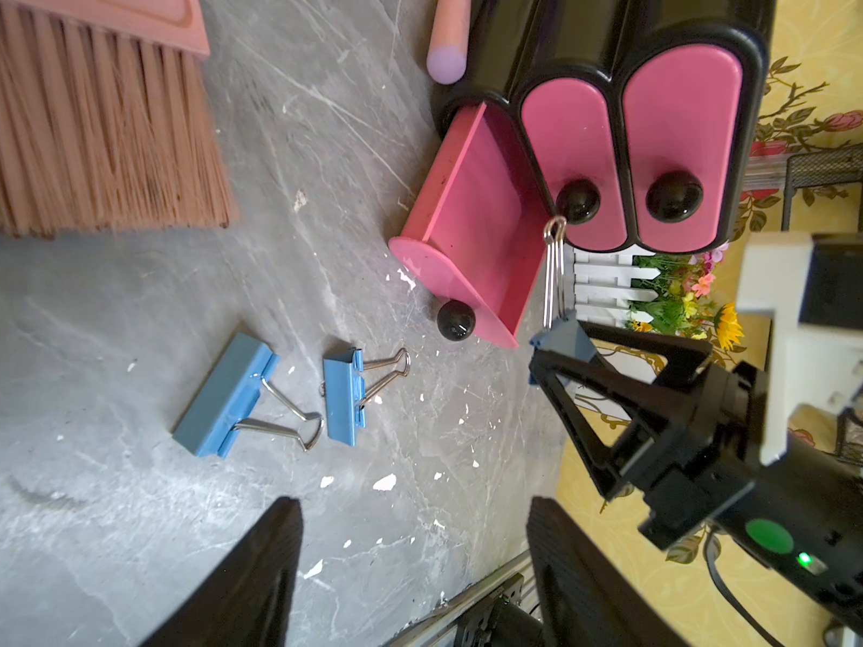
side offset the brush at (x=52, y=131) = Left: 0.112 m.
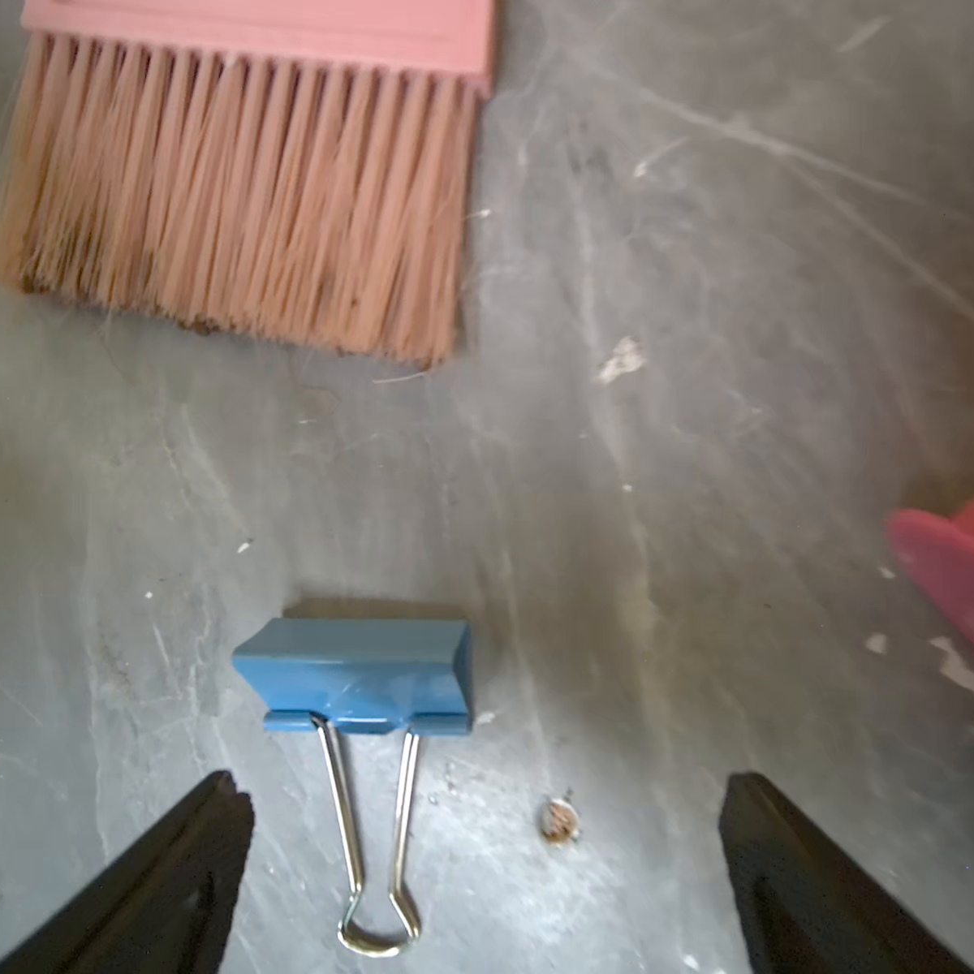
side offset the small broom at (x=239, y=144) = Left: 0.058 m.
